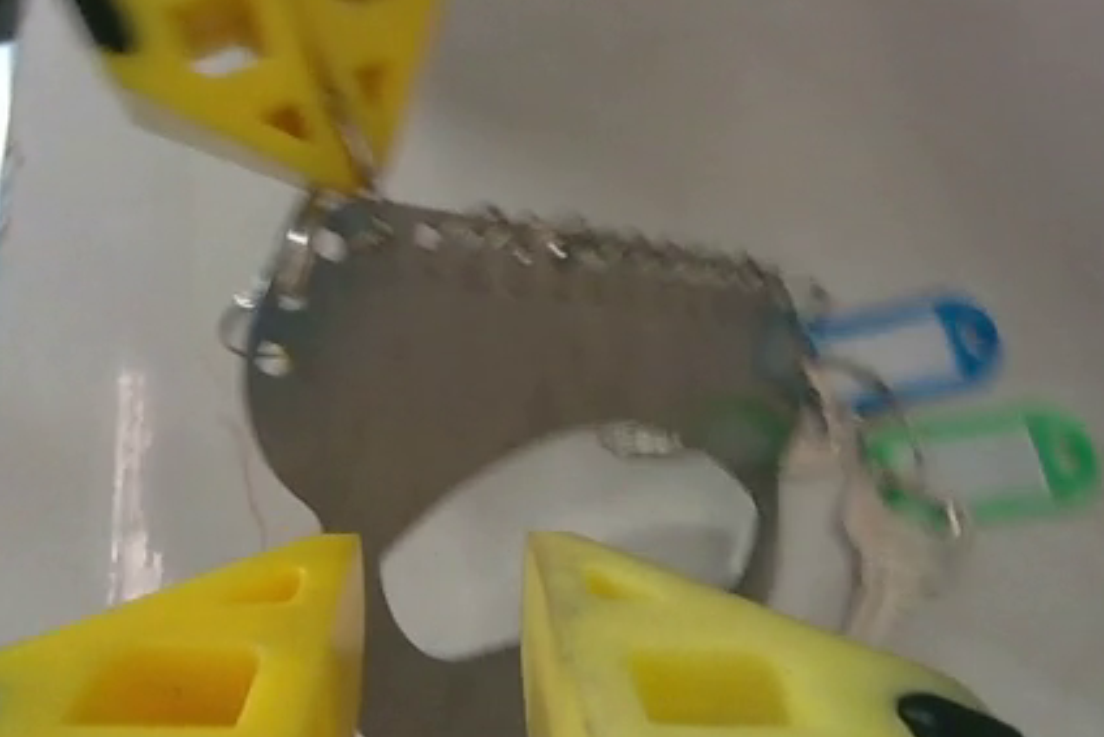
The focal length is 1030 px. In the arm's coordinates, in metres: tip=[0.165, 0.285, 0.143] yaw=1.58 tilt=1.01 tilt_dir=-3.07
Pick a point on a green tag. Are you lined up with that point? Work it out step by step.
Green tag: at (1016, 464)
Spot straight below the gripper: (500, 716)
Offset right in the image ≈ 0.113 m
Offset up in the image ≈ 0.049 m
Image right, in the arm's axes = (cos(yaw), sin(yaw)) = (cos(1.58), sin(1.58)) = (-0.009, 1.000)
Image up, in the arm's axes = (-sin(yaw), cos(yaw)) = (-1.000, -0.009)
Move = offset right · image right + offset up · image up = 0.113 · (-0.009, 1.000) + 0.049 · (-1.000, -0.009) = (-0.050, 0.113) m
Target = tip + move = (0.165, 0.285) + (-0.050, 0.113) = (0.115, 0.398) m
Distance to move = √((-0.050)² + 0.113²) = 0.124 m
Lined up (within 0.02 m)? 0.124 ≥ 0.02, so no
